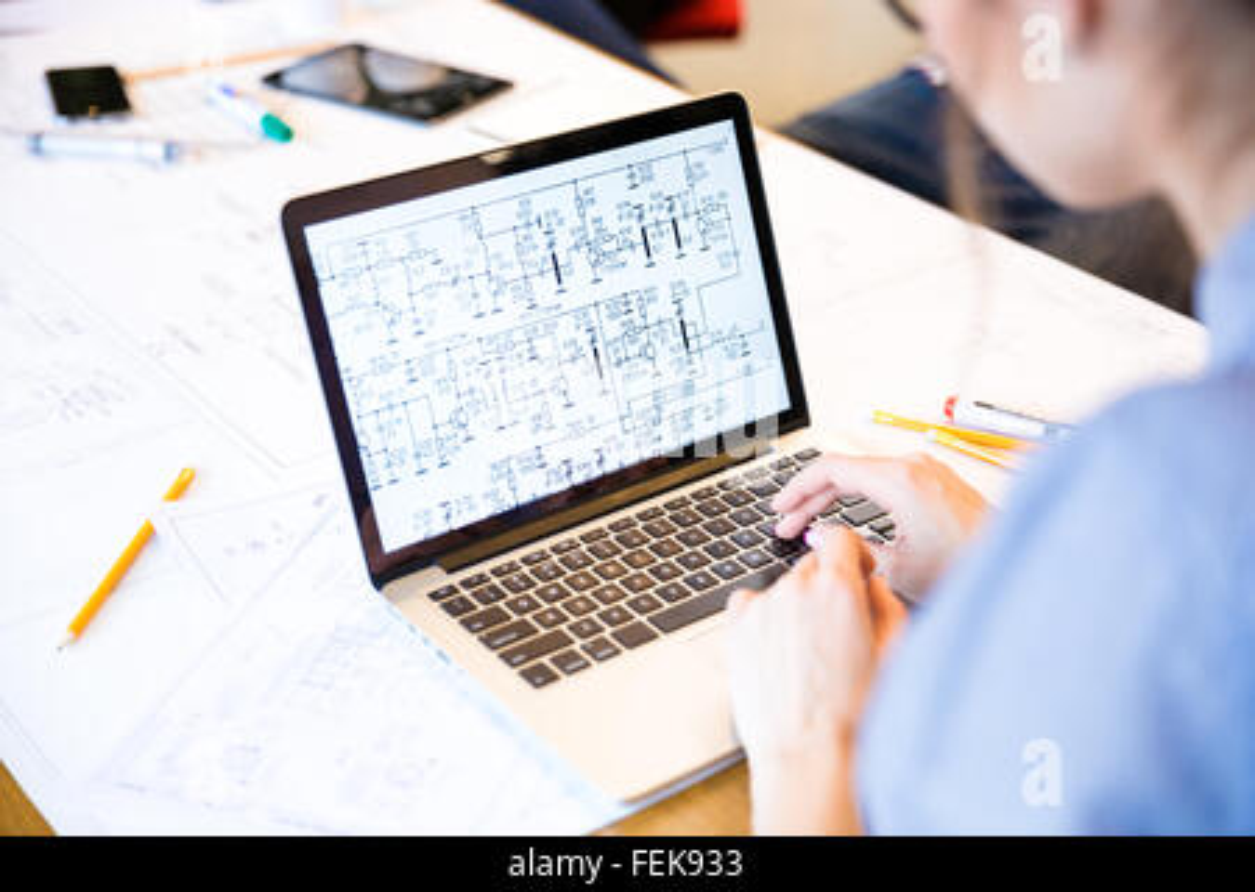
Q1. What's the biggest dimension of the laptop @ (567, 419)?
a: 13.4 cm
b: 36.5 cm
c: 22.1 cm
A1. b

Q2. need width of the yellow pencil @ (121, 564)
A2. 0.8 cm

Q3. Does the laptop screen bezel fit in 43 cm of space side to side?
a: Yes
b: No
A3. a

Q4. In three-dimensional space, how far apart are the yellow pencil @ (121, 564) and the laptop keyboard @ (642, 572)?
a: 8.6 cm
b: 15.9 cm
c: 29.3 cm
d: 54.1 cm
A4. c

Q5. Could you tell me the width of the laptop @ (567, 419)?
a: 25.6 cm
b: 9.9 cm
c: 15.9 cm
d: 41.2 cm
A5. a

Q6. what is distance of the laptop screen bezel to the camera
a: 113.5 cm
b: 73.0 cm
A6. a

